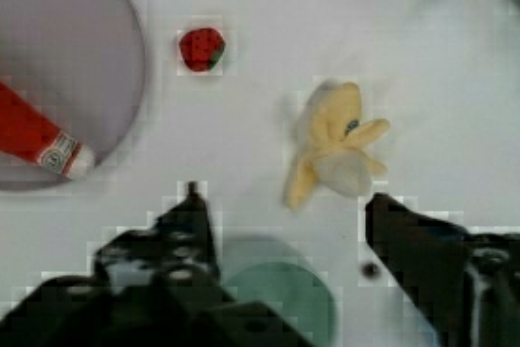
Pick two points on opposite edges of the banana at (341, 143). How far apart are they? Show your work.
Physical size ≈ 10.5 cm
Endpoints: (332, 189), (353, 84)
Size in the image = √((353 − 332)² + (189 − 84)²) = 107 px
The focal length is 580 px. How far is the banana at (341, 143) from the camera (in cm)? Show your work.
Depth = focal length × physical size ÷ size in the image = 580 × 10.5 ÷ 107 = 56.9 cm
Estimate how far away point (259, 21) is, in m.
0.586
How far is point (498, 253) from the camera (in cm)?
12.4
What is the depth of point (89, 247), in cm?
57.1
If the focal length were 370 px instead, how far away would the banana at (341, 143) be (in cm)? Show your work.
Depth = focal length × physical size ÷ size in the image = 370 × 10.5 ÷ 107 = 36.3 cm
